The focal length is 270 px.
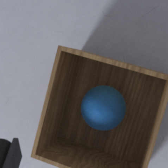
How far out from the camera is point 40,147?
22.7 centimetres

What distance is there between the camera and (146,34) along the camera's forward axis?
0.248 meters

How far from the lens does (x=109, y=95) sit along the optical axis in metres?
0.224

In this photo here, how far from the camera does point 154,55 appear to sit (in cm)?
24.7

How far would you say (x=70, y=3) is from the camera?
10.48 inches

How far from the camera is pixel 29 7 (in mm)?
278

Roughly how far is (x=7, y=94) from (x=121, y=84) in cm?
12.3

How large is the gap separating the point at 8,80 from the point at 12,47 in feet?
0.116

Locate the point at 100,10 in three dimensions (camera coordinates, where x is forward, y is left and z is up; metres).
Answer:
(0.258, -0.016, 0.070)

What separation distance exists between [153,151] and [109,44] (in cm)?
11.0

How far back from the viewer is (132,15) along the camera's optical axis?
0.251 m

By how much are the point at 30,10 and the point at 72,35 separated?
2.03 inches

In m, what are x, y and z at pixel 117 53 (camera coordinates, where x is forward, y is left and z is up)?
(0.257, -0.032, 0.029)

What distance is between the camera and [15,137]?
29.2 cm
